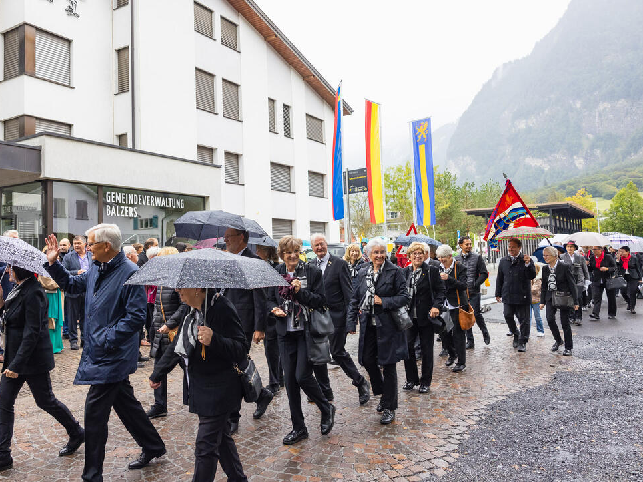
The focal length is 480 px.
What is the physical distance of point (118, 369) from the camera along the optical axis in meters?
3.71

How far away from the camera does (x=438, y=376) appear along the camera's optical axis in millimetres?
7144

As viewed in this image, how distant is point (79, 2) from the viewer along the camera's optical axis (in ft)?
56.2

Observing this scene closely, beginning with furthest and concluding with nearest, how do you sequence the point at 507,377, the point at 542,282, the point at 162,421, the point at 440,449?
the point at 542,282 → the point at 507,377 → the point at 162,421 → the point at 440,449

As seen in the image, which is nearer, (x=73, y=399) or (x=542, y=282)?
(x=73, y=399)

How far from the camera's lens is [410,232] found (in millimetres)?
13360

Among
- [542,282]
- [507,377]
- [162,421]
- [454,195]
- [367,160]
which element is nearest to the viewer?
[162,421]

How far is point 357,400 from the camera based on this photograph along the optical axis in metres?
6.02

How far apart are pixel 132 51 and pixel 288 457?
57.5ft

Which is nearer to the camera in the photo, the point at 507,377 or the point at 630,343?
the point at 507,377

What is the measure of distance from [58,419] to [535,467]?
419cm

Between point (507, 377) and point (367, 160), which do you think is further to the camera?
point (367, 160)

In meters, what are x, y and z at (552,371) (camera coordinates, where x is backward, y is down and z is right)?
(-7.24, 1.97, 3.47)

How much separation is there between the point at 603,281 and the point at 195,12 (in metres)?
18.8

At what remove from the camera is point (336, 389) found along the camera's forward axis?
6.54 m

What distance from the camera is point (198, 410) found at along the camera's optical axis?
10.5 ft

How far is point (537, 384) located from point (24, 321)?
20.3 ft

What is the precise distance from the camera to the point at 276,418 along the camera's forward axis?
5.37 metres

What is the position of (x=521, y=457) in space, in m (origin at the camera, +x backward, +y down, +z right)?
(-4.27, 1.92, 1.77)

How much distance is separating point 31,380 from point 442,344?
275 inches

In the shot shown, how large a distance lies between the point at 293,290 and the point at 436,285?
102 inches

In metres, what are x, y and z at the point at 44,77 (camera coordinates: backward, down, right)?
(-15.70, -5.40, -9.12)

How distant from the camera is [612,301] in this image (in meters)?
12.7
